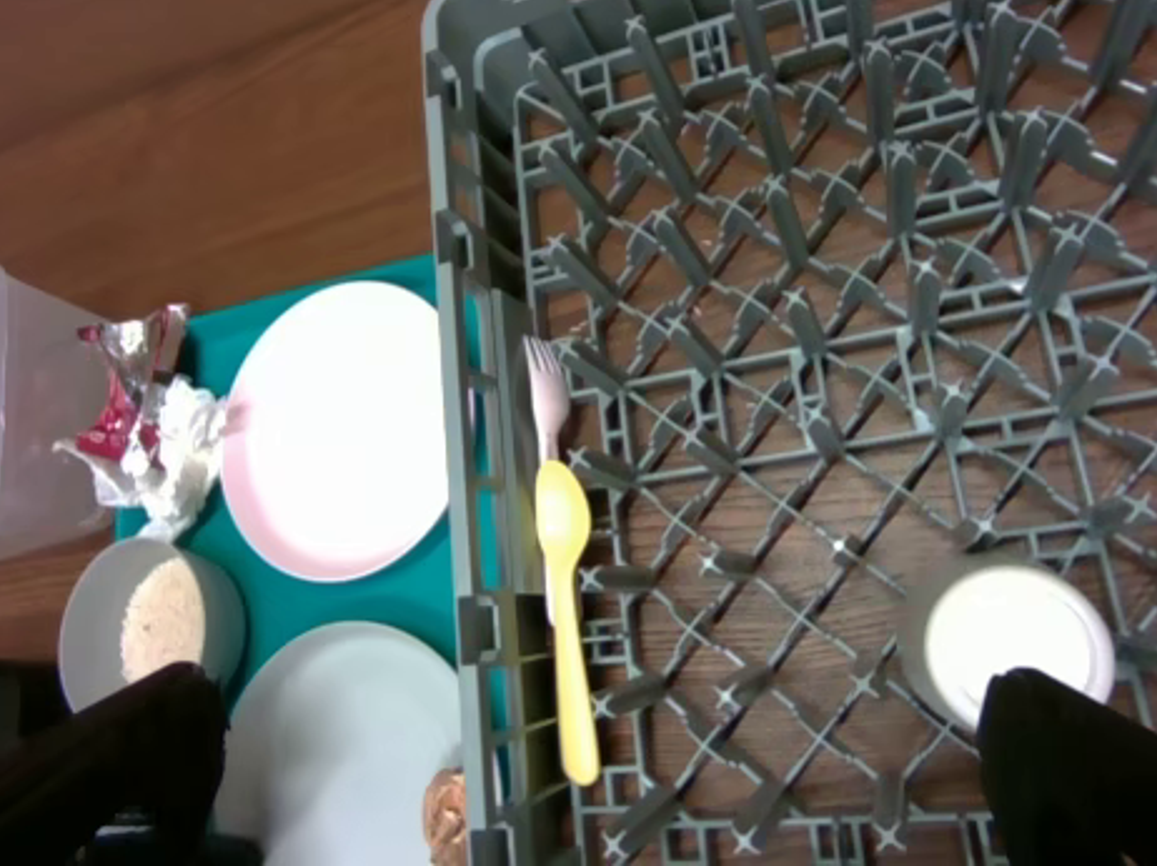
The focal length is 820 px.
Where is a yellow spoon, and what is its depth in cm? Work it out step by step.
Position in the image: (559, 494)
Edge pixels: (561, 463), (574, 781)
Span in pixels = √((574 − 561)² + (781 − 463)²) = 318 px
Physical span ≈ 15.2 cm
Depth = focal length × physical span ÷ span in pixels = 820 × 15.2 ÷ 318 = 39.2 cm
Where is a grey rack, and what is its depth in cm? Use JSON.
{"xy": [942, 241], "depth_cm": 39.6}
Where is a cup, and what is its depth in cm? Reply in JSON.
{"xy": [123, 564], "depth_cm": 52.1}
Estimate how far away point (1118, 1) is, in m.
0.355
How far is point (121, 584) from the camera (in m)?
0.526
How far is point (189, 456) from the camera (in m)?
0.522
